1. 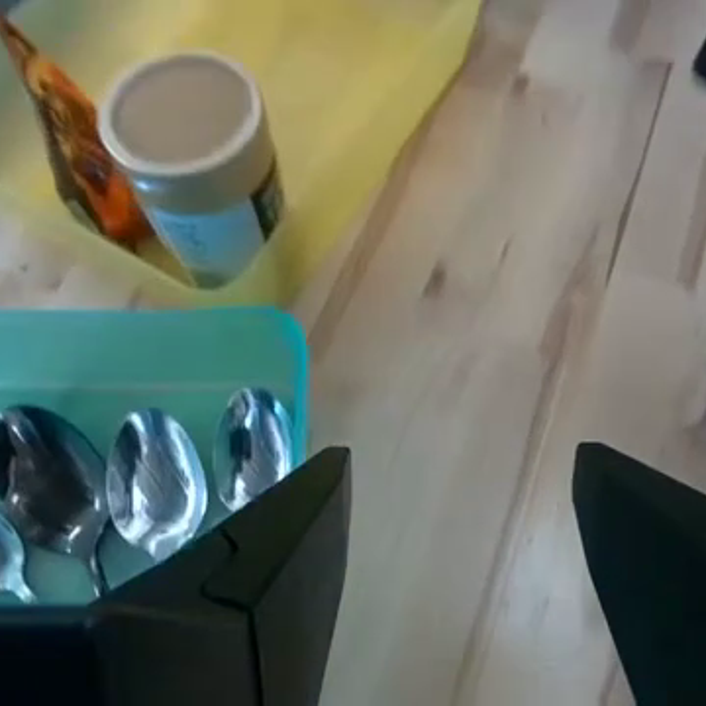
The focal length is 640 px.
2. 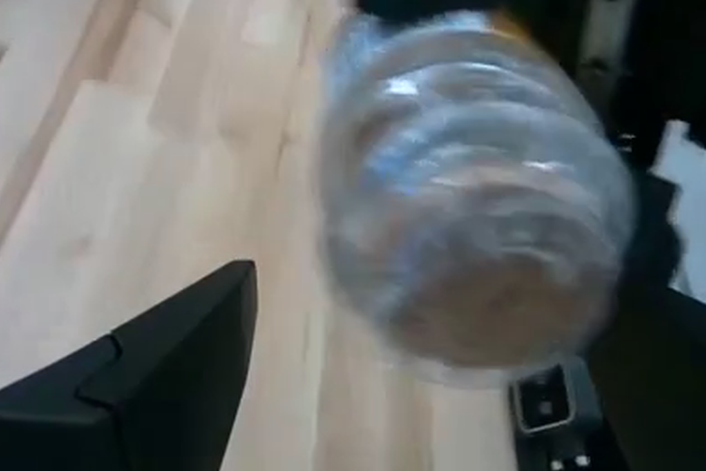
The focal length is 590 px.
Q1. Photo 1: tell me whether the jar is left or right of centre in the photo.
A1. Left.

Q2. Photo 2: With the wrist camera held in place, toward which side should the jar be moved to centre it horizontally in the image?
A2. Left.

